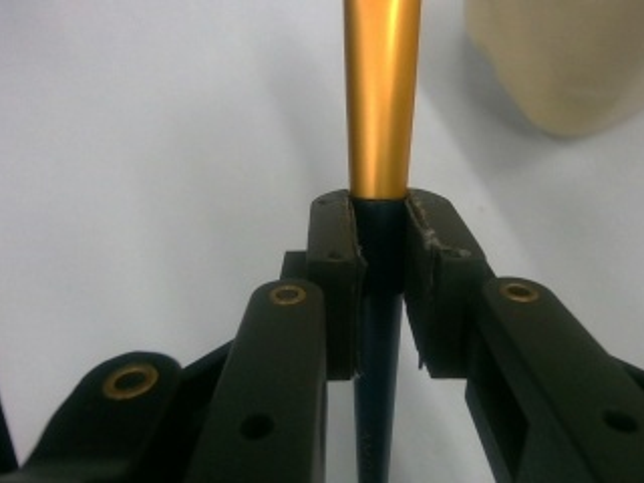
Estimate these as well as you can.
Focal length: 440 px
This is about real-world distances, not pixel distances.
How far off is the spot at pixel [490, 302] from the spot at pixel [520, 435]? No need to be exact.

20 mm

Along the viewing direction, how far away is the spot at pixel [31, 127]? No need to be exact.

240 mm

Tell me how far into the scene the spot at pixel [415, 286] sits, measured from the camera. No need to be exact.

86 mm

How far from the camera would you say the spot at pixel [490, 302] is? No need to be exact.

68 mm

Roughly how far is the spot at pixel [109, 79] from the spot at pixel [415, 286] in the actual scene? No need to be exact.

220 mm

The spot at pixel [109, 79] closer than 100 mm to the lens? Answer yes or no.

No

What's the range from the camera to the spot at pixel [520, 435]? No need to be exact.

63 mm

